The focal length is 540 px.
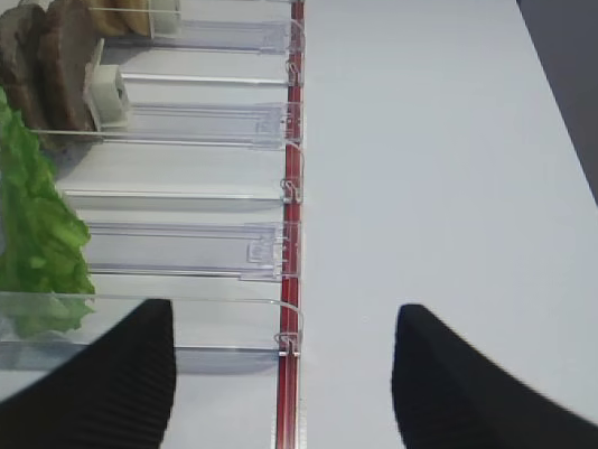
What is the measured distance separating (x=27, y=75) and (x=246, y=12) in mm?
228

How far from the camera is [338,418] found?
280 mm

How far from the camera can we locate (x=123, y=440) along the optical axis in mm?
89

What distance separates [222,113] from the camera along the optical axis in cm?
40.5

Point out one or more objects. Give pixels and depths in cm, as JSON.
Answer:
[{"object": "leaves", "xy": [37, 235], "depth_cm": 25.6}, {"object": "red strip", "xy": [291, 189], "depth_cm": 36.6}]

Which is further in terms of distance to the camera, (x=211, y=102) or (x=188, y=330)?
(x=211, y=102)

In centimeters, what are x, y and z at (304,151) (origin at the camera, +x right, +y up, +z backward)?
(0.4, 5.2, -38.7)

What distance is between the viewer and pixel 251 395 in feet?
0.935

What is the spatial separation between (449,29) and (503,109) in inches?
4.00

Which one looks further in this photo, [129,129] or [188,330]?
[129,129]

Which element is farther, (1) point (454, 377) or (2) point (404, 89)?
(2) point (404, 89)

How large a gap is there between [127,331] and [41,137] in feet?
0.857

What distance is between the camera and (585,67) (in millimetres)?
558

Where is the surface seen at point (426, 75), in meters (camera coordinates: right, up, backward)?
(0.102, 0.119, -0.439)

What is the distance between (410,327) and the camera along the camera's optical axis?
107mm

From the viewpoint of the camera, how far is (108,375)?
8.4cm

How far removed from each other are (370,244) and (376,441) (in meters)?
0.117

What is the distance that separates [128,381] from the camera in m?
0.090
